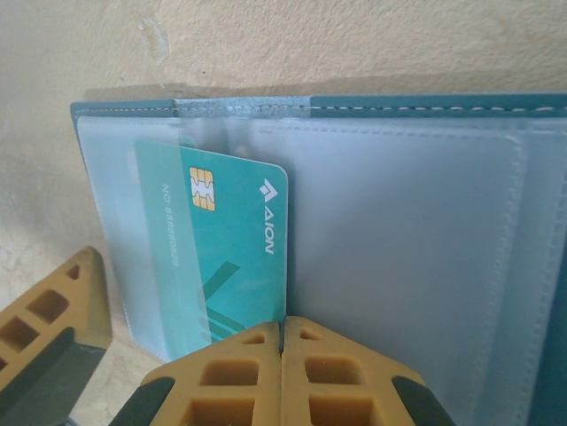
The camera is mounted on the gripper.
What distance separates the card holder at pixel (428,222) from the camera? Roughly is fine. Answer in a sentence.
That's 69 millimetres.

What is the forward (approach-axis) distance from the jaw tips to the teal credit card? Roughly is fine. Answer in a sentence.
That'd be 18 millimetres.

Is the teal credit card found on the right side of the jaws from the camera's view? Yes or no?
No.

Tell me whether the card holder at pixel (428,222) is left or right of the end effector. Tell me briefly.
Right, that's it.

